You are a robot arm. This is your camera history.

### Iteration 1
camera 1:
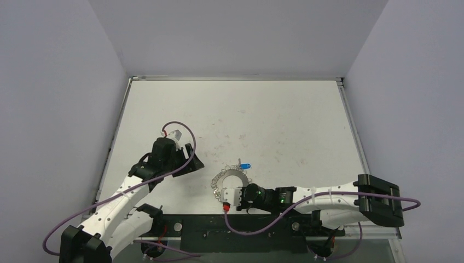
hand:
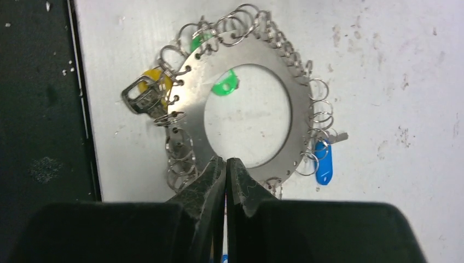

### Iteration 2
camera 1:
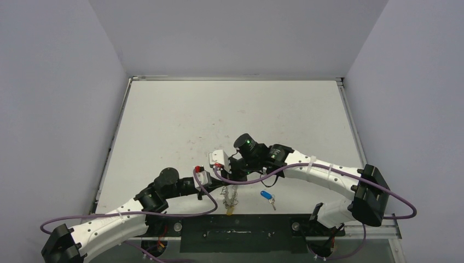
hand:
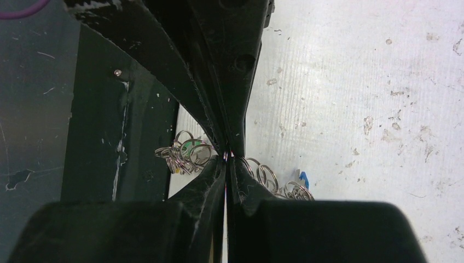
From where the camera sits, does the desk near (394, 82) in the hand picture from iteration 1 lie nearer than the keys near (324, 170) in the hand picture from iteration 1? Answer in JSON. {"value": false}
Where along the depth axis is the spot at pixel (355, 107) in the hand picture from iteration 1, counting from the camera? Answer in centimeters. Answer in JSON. {"value_cm": 26.2}
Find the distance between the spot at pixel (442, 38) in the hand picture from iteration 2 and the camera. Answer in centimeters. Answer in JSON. {"value_cm": 27.3}
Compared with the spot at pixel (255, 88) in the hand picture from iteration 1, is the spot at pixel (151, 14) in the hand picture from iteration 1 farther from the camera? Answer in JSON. {"value": false}
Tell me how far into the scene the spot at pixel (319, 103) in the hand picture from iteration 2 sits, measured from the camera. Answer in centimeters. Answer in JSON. {"value_cm": 28.1}
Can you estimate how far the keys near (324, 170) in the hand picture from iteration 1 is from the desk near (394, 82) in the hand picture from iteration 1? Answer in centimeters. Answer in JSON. {"value_cm": 15.3}
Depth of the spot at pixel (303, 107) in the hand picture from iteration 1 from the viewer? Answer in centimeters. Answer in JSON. {"value_cm": 22.6}
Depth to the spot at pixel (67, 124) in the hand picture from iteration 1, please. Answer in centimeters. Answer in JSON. {"value_cm": 14.6}
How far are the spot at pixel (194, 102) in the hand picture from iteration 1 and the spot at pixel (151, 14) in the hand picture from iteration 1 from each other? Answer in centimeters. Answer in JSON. {"value_cm": 6.6}
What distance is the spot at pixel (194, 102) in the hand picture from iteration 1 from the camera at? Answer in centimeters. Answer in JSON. {"value_cm": 17.7}
